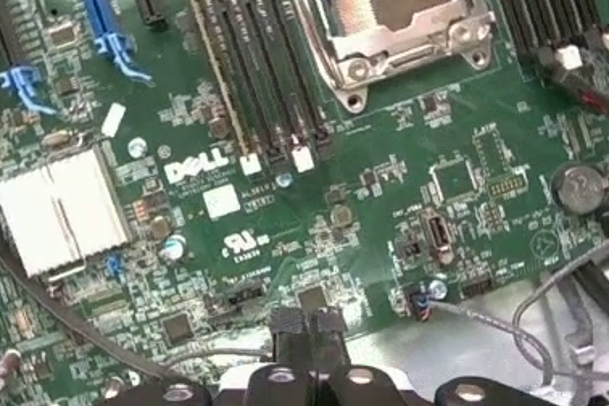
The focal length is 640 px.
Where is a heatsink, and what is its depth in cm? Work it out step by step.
Location: (62, 208)
Endpoints: (11, 233), (113, 194)
Size in pixels = √((113 - 11)² + (233 - 194)²) = 109 px
Real size ≈ 4.5 cm
Distance = focal length × real size / size in pixels = 640 × 4.5 / 109 = 26.4 cm
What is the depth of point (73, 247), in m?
0.261
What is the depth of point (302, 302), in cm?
27.2
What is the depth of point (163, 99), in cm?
26.8
